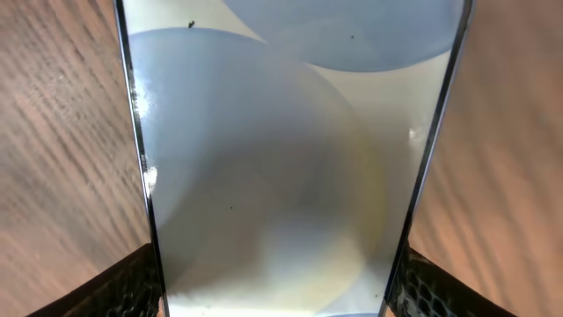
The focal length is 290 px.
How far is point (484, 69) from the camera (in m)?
0.090
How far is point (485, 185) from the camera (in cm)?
10.9
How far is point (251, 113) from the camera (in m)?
0.069
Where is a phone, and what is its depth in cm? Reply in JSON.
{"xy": [290, 89], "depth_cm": 6.8}
